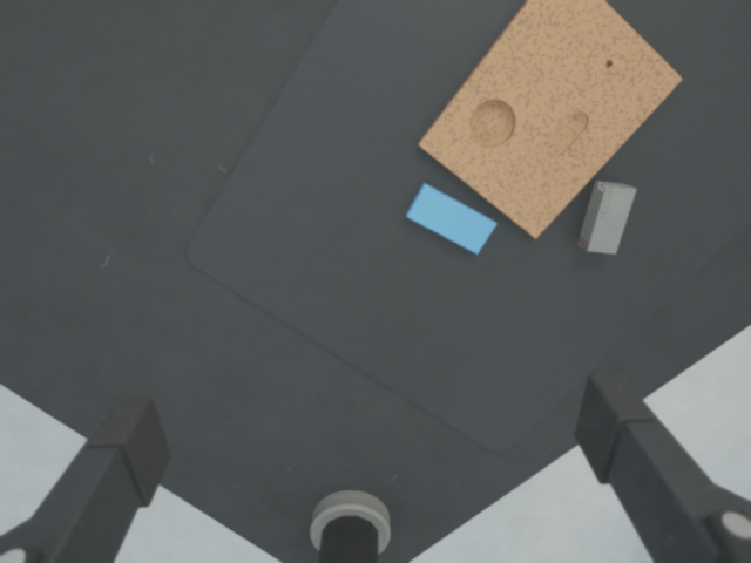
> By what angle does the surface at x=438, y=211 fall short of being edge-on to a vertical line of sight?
90 degrees.
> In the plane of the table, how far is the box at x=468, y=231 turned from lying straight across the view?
28 degrees.
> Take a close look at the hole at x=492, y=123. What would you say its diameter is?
4 centimetres.
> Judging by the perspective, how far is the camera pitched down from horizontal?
68 degrees.
